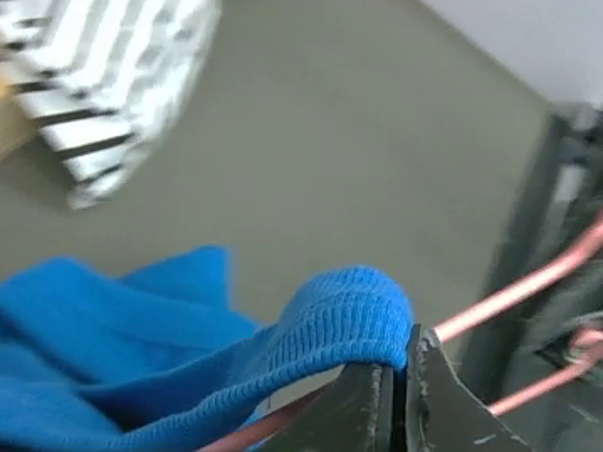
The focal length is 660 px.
(1) Could you estimate how far the blue fabric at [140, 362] is from the fingertips of the gripper (centimeters)?
Solution: approximately 20.3 centimeters
